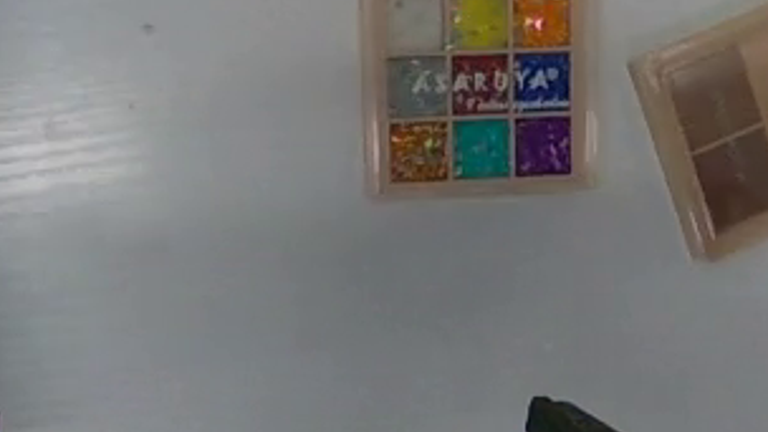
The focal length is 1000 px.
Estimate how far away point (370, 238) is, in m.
0.301
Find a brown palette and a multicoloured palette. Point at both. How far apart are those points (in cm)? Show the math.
Brown palette: at (759, 104), depth ≈ 30.3 cm
Multicoloured palette: at (478, 51), depth ≈ 29.5 cm
Offset in the image plane ≈ 8.9 cm
Depth offset = 30.3 − 29.5 = 0.8 cm
Total distance = √(offset in the image plane² + depth offset²) = √(8.9² + 0.8²) = 8.9 cm
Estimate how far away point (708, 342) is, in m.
0.317
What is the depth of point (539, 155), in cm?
30.2
